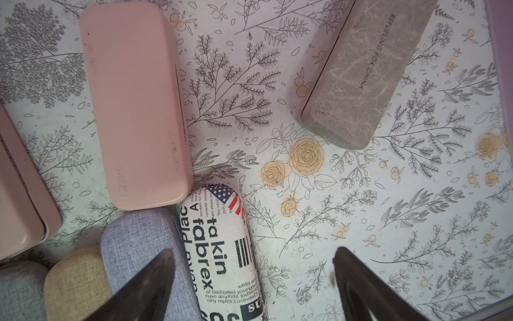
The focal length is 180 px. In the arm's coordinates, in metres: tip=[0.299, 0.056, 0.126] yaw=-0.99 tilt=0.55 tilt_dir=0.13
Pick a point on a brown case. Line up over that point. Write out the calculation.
Brown case: at (369, 75)
Where the gripper would land: (236, 224)
Gap right in the picture ≈ 0.108 m
Gap up in the picture ≈ 0.121 m
Picture right, in the arm's axes = (cos(yaw), sin(yaw)) = (cos(-0.99), sin(-0.99)) = (0.549, -0.836)
Picture up, in the arm's axes = (-sin(yaw), cos(yaw)) = (0.836, 0.549)
Move = gap right * picture right + gap up * picture up = 0.108 * (0.549, -0.836) + 0.121 * (0.836, 0.549) = (0.160, -0.024) m
Target = tip + move = (0.299, 0.056) + (0.160, -0.024) = (0.459, 0.032) m
Distance to move = sqrt(0.160^2 + (-0.024)^2) = 0.162 m
Already lined up (within 0.02 m)? 0.162 >= 0.02, so no
